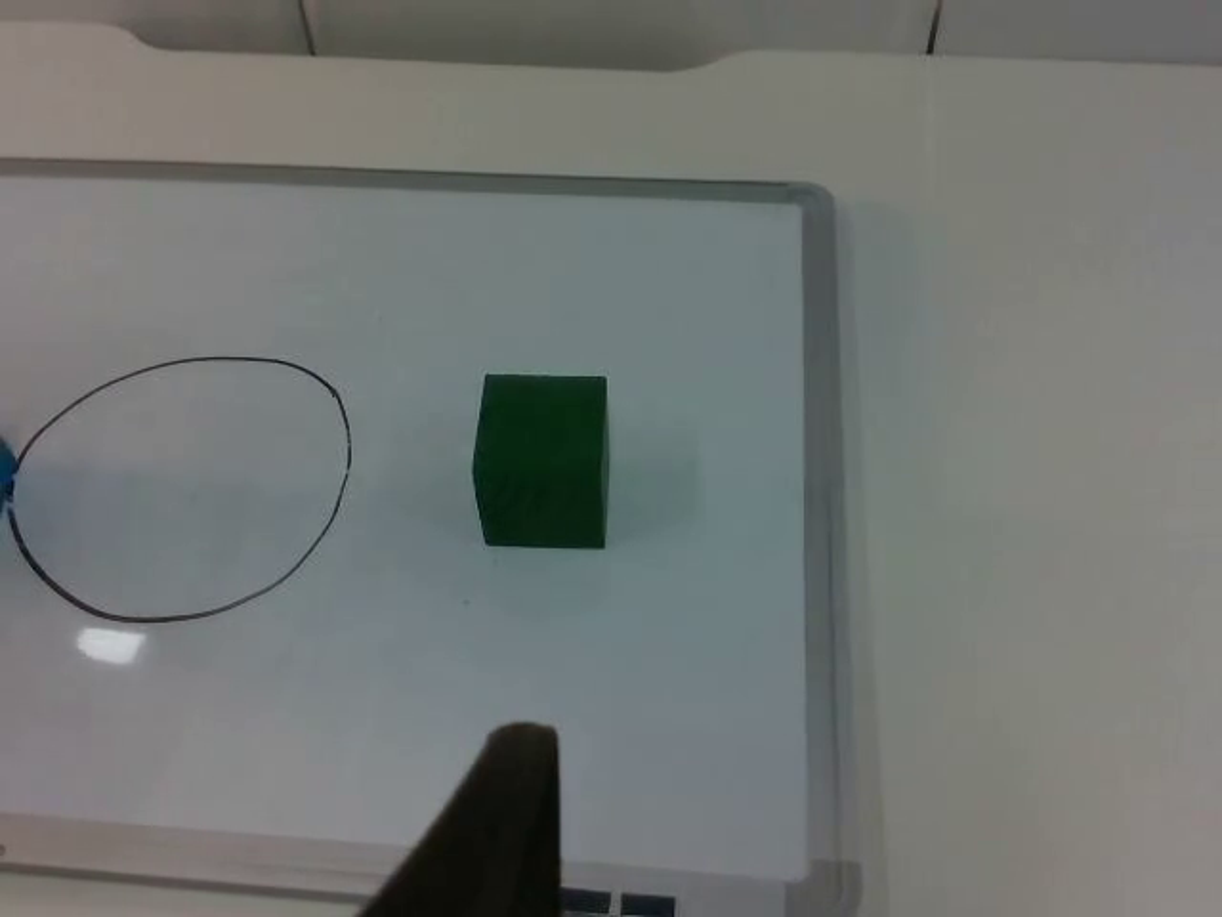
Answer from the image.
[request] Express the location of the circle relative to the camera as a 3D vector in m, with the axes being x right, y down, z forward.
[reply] (-0.115, -0.014, 0.503)
